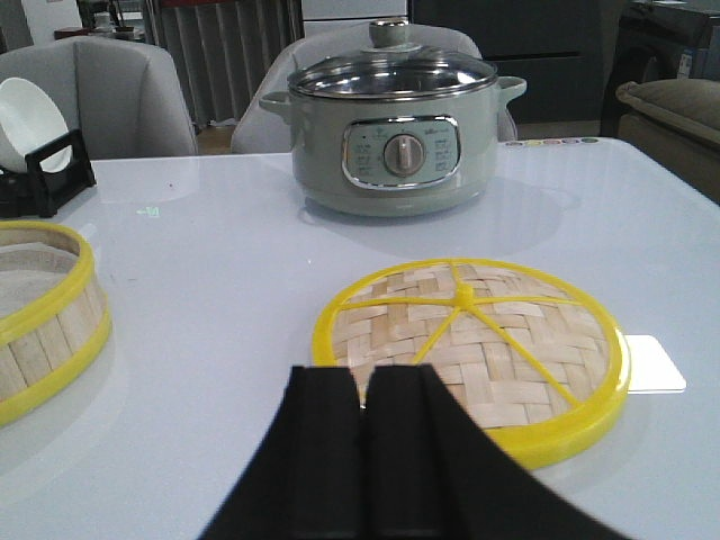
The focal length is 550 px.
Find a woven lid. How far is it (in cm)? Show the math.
Location: (473, 336)
Edges: (348, 288), (620, 406)
Apparent size = √((620 - 348)² + (406 - 288)²) = 296 px
True size ≈ 21.3 cm
Distance from the camera = focal length × true size / apparent size = 550 × 21.3 / 296 = 39.6 cm
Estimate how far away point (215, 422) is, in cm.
35.6
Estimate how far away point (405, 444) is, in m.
0.089
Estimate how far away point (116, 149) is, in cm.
98.7
